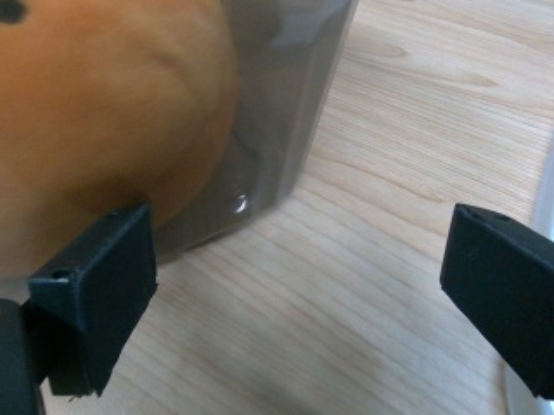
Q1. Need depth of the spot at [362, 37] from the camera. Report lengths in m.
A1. Maybe 0.227 meters.

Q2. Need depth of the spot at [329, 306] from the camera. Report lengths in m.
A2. 0.129 meters or so.

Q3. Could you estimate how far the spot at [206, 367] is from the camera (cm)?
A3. Depth: 11.6 centimeters.

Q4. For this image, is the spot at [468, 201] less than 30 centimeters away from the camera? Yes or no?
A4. yes

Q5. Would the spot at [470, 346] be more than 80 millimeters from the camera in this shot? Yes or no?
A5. yes

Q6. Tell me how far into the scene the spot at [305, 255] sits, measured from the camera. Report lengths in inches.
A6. It's about 5.5 inches away.

